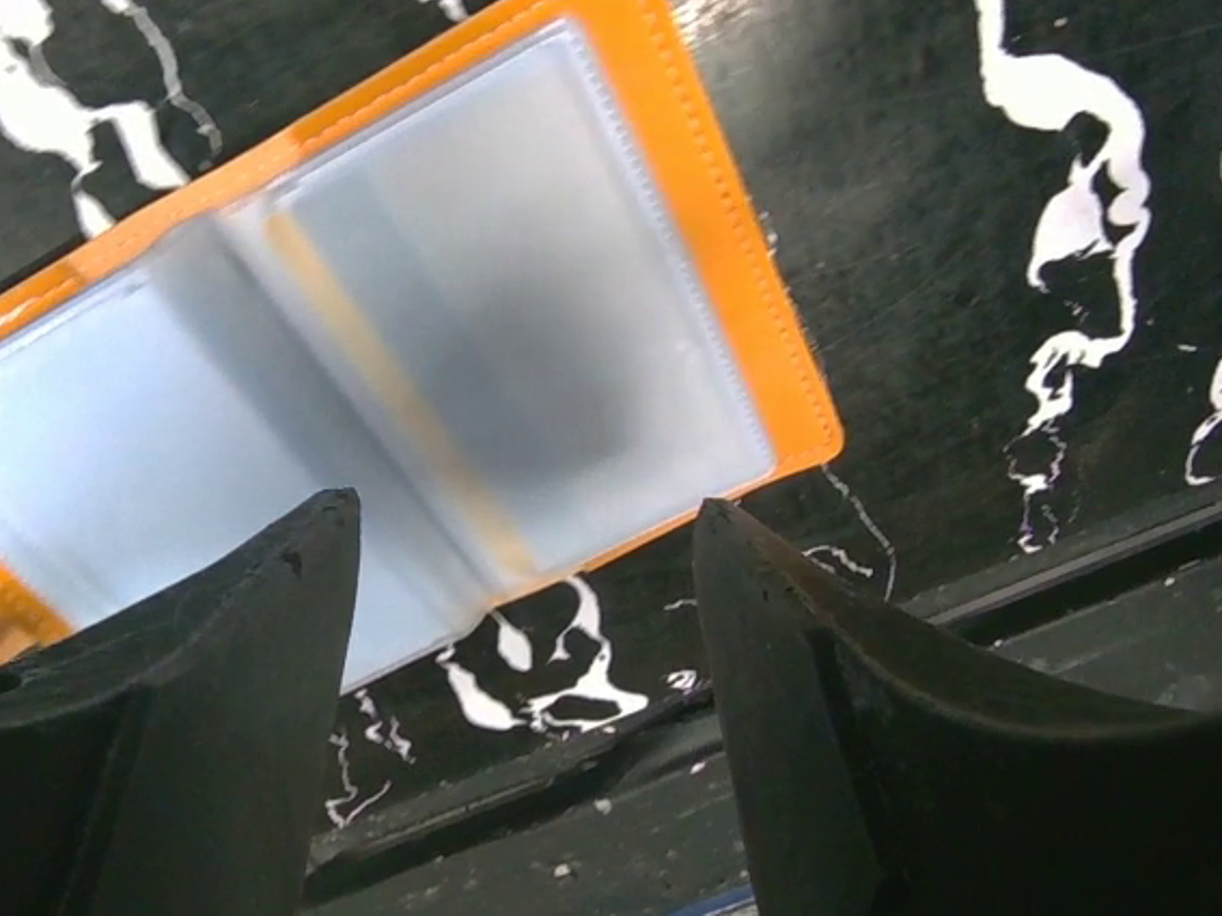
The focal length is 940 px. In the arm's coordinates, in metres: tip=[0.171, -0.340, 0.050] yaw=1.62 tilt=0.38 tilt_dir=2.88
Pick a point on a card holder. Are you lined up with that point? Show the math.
Card holder: pixel (447, 313)
Going straight down, the gripper lands at: (506, 443)
Offset right in the image: about -0.010 m
Offset up in the image: about 0.027 m
Image right, in the arm's axes = (cos(yaw), sin(yaw)) = (cos(1.62), sin(1.62)) = (-0.049, 0.999)
Image up, in the arm's axes = (-sin(yaw), cos(yaw)) = (-0.999, -0.049)
Move = offset right * image right + offset up * image up = -0.010 * (-0.049, 0.999) + 0.027 * (-0.999, -0.049) = (-0.026, -0.011) m
Goal = tip + move = (0.171, -0.340) + (-0.026, -0.011) = (0.145, -0.351) m
Length of the move = sqrt((-0.026)^2 + (-0.011)^2) = 0.028 m
Lined up (within 0.02 m)? 0.028 >= 0.02, so no
